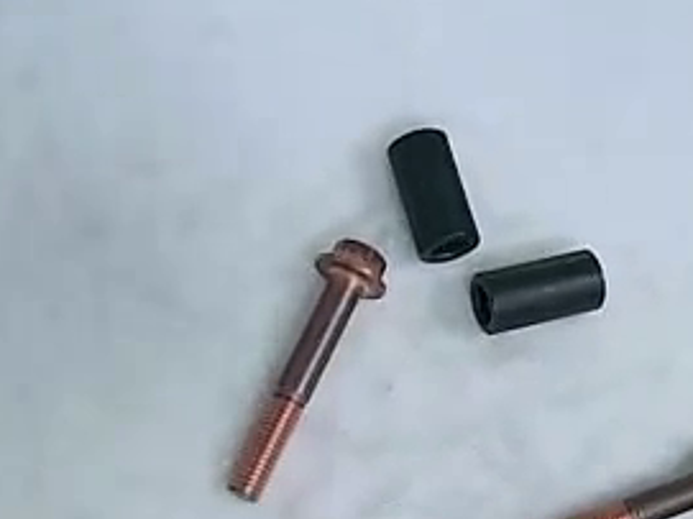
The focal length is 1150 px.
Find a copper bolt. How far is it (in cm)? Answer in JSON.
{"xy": [354, 269], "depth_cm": 30.7}
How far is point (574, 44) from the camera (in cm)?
36.0
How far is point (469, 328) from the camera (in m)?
0.32
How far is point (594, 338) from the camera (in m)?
0.33
